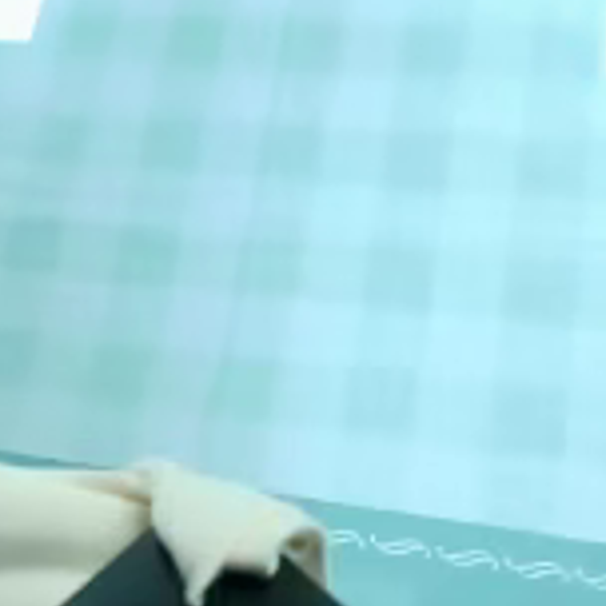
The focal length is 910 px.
<question>Looking at this photo, what's the depth of pixel [524, 556]?
(1) 30.0 inches
(2) 20.0 inches
(3) 45.2 inches</question>
<answer>2</answer>
<question>Measure the straight-line distance from pixel [73, 1] to pixel [324, 328].
(1) 12.1 inches
(2) 6.0 inches</question>
<answer>1</answer>
<question>camera to pixel [368, 400] distance pls
(1) 31.4 inches
(2) 21.3 inches</question>
<answer>2</answer>
<question>Straight-line distance, pixel [368, 400] to pixel [185, 225]?
(1) 3.3 inches
(2) 6.4 inches</question>
<answer>2</answer>
<question>camera to pixel [185, 225] distance pls
(1) 48.8 inches
(2) 33.6 inches
(3) 23.1 inches</question>
<answer>3</answer>
<question>Guess how far pixel [73, 1] is from the lens.
(1) 25.7 inches
(2) 45.9 inches</question>
<answer>1</answer>
